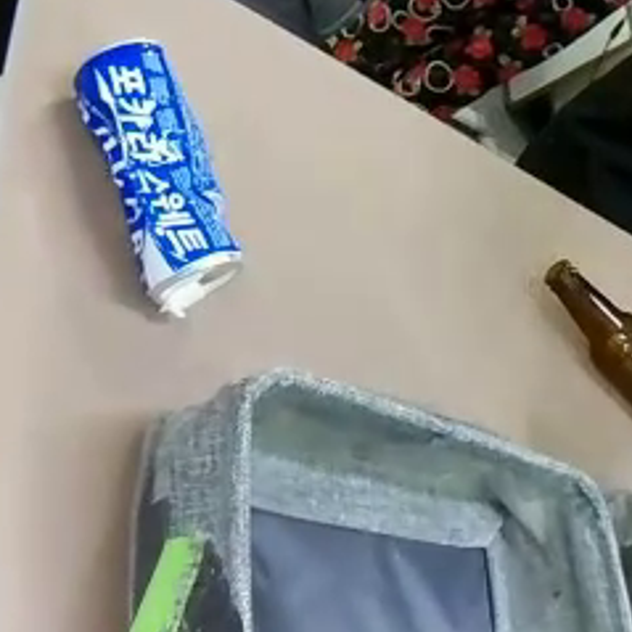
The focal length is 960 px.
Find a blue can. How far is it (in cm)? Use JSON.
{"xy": [133, 107], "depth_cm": 45.6}
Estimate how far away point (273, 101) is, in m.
0.62
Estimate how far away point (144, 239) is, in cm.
44.4
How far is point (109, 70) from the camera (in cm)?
45.5
